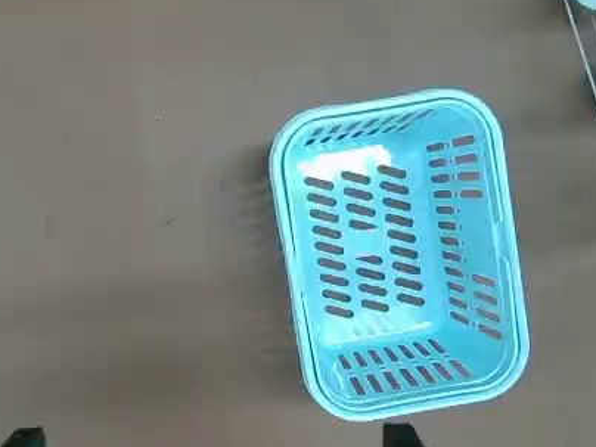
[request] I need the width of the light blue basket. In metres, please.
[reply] 0.198 m
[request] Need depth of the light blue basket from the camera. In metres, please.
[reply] 0.634 m
